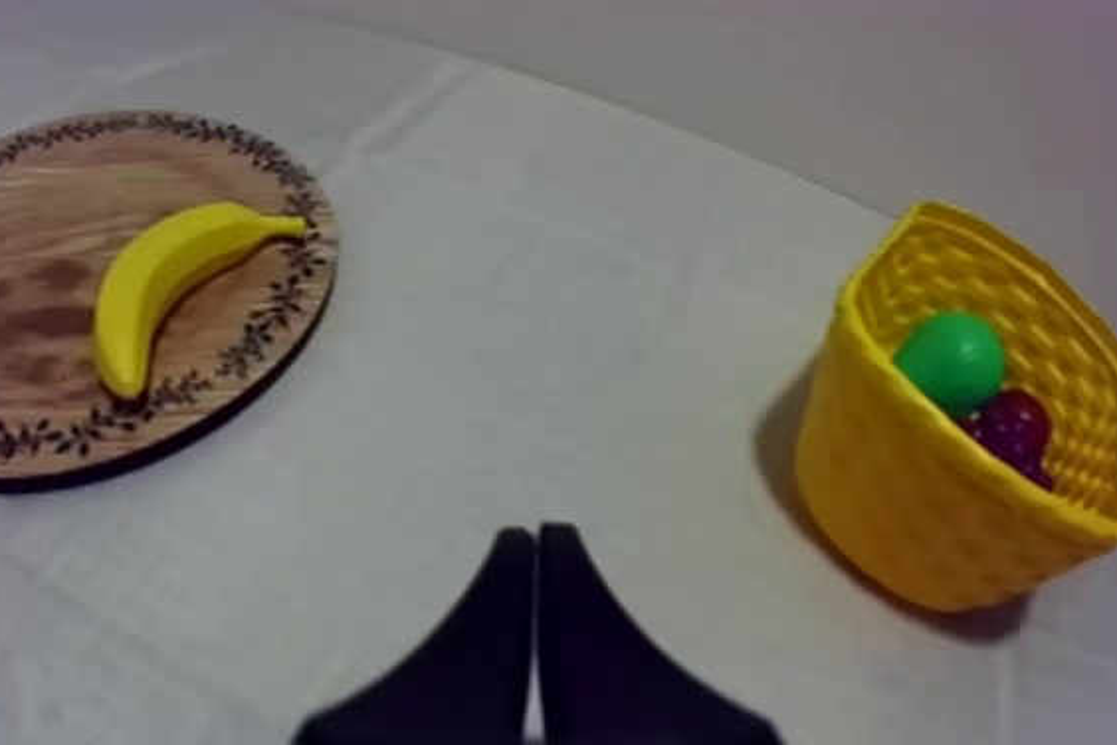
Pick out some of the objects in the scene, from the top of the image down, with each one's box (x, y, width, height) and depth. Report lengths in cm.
- yellow banana: [93, 202, 214, 196], 33.1 cm
- green plastic fruit: [895, 311, 111, 107], 40.2 cm
- purple grape bunch: [961, 388, 95, 103], 38.5 cm
- red plastic fruit: [978, 390, 74, 70], 39.4 cm

